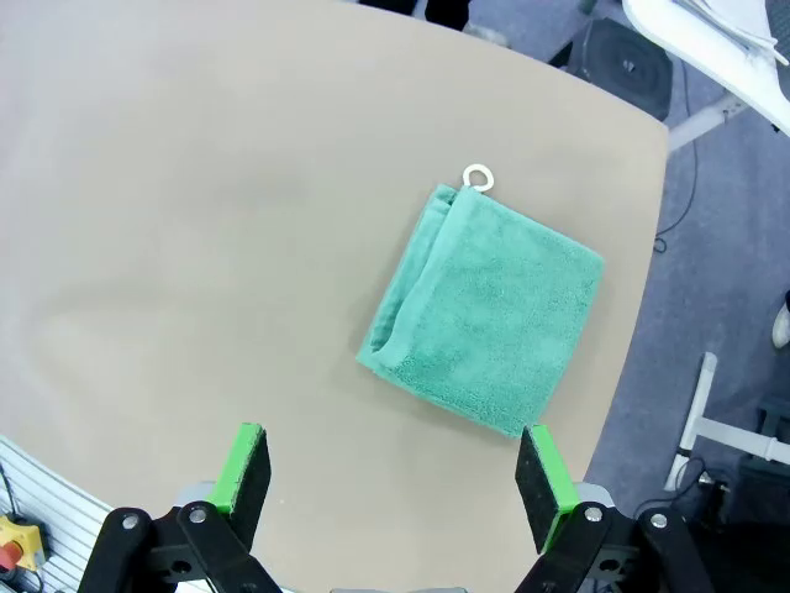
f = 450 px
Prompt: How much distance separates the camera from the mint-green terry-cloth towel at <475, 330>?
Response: Roughly 37.5 cm.

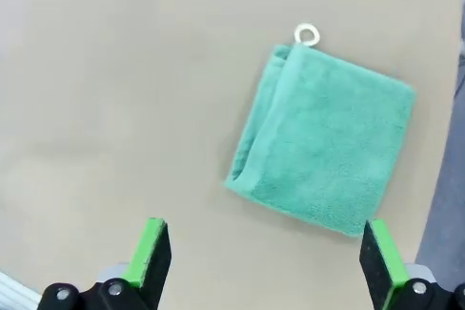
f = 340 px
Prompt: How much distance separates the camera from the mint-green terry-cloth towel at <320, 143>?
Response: Roughly 37.1 cm.

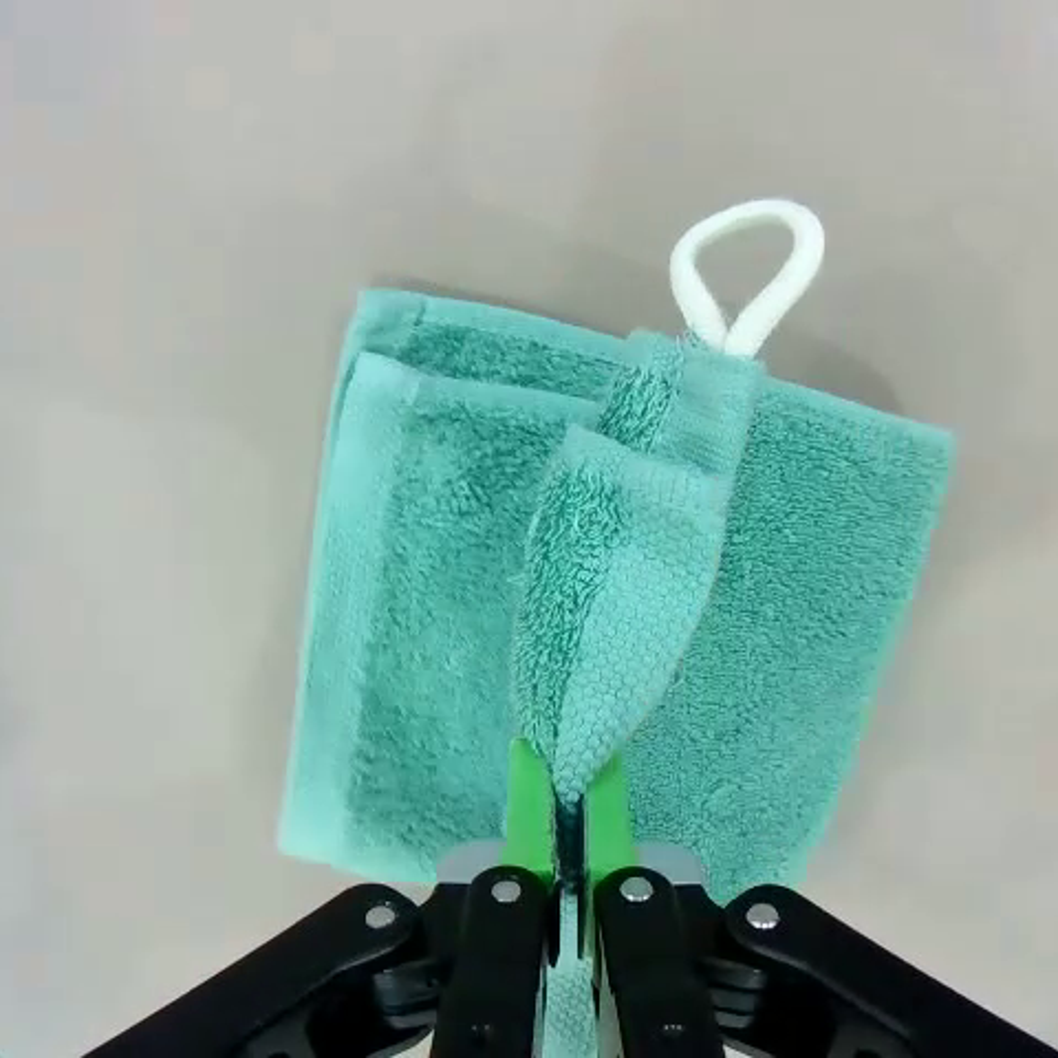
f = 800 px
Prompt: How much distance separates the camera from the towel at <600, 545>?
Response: Roughly 12.4 cm.

